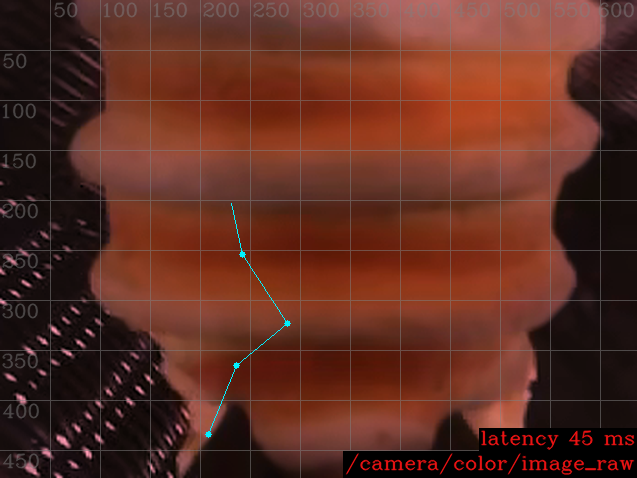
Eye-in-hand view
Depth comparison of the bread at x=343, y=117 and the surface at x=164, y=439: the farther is the surface at x=164, y=439.
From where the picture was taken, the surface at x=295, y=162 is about 9 centimetres away.
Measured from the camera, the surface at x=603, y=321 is 24 centimetres away.
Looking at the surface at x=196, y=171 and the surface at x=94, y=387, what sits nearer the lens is the surface at x=196, y=171.
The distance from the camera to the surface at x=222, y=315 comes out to 10 centimetres.
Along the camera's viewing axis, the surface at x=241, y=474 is 9 centimetres out.
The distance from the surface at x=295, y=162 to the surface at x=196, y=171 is 1 centimetre.
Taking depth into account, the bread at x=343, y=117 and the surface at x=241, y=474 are 4 centimetres apart.
